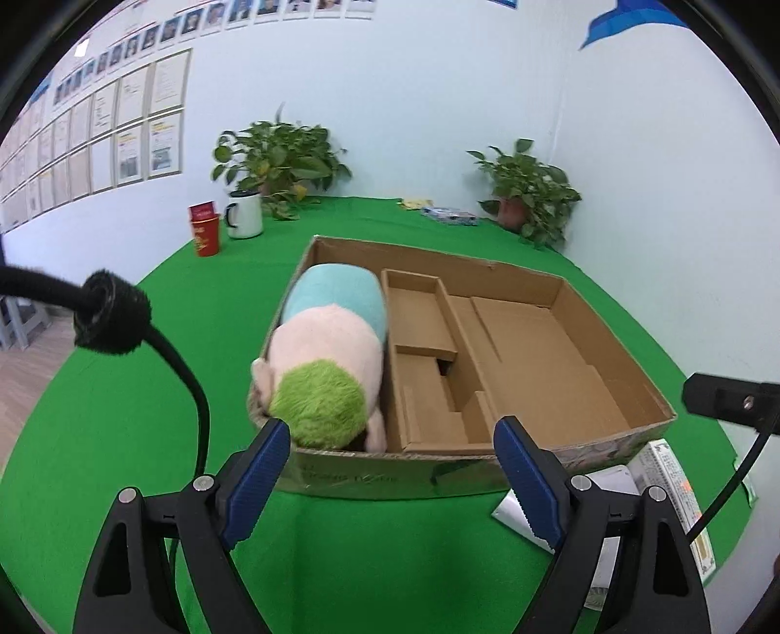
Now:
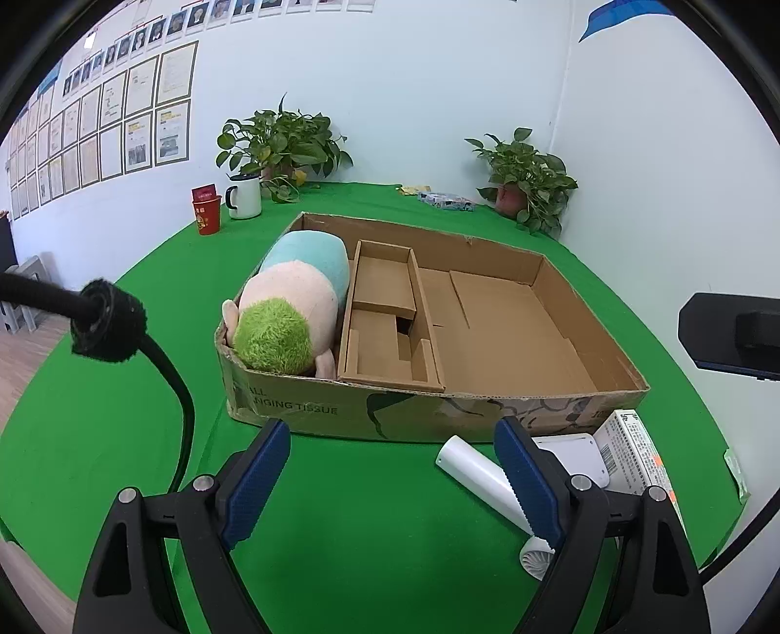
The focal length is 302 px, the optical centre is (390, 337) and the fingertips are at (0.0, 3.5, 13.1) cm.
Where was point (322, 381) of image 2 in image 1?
[387, 456]
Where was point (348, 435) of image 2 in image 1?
[403, 496]
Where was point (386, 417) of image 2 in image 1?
[447, 479]
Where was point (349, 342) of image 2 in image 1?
[405, 403]
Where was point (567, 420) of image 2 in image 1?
[608, 456]
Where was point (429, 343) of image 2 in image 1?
[484, 394]
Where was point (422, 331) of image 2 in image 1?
[470, 378]
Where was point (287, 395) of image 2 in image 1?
[343, 469]
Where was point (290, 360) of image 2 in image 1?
[347, 432]
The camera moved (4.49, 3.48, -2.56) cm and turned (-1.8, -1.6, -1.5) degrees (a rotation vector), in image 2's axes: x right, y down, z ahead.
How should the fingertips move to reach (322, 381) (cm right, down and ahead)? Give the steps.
Match in image 1: (387, 456)
Lens distortion: small
Corrected for the turn = (387, 456) rotated by (1.8, 1.6, 1.5) degrees = (392, 445)
Parallax in x = 392 − 322 = 70 px
Pixels from centre = 392 − 390 = 2 px
Depth = (focal length × move right − pixels from centre × move ahead) / parallax = (302 × 4.49 − 2 × (-2.56)) / 70 = (1355.98 − (-5.12)) / 70 = 1361.1 / 70 = 19.4 cm
Right of the camera = (x − centre x) × depth / focal length = (322 − 390) × 19.4 / 302 = -4.4 cm
Down from the camera = (y − centre y) × depth / focal length = (381 − 337) × 19.4 / 302 = 2.8 cm
From the fingertips = (right, down, depth) − fingertips = (-4.4, 2.8, 19.4) − (0.0, 3.5, 13.1) = (-4.4, -0.7, 6.3) cm
Between the fingers? no
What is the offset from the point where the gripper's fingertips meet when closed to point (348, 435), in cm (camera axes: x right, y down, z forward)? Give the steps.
Match in image 1: (403, 496)
Lens distortion: noticeable, but triangulation still works here
Corrected for the turn = (403, 496) rotated by (1.8, 1.6, 1.5) degrees = (407, 485)
Parallax in x = 407 − 348 = 59 px
Pixels from centre = 407 − 390 = 17 px
Depth = (focal length × move right − pixels from centre × move ahead) / parallax = (302 × 4.49 − 17 × (-2.56)) / 59 = (1355.98 − (-43.52)) / 59 = 1399.5 / 59 = 23.7 cm
Right of the camera ≈ -3.5 cm
Down from the camera ≈ 8.0 cm
From the fingertips = (right, down, depth) − fingertips = (-3.5, 8.0, 23.7) − (0.0, 3.5, 13.1) = (-3.5, 4.5, 10.6) cm
Between the fingers? no
